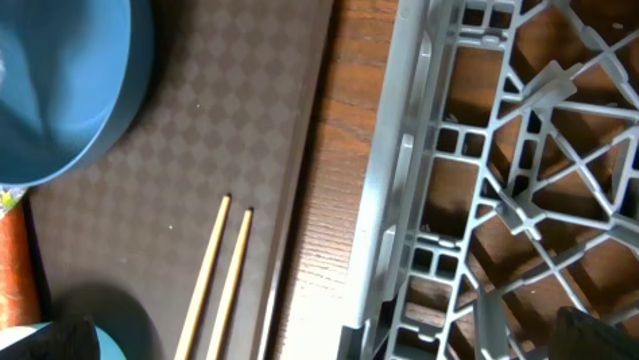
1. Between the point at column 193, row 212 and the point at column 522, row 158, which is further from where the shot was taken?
point at column 193, row 212
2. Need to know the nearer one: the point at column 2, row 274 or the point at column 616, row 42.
point at column 616, row 42
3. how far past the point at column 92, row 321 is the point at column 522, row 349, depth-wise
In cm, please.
14.3
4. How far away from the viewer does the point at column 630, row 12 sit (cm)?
21.5
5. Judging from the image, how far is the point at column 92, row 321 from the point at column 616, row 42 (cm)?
23.7
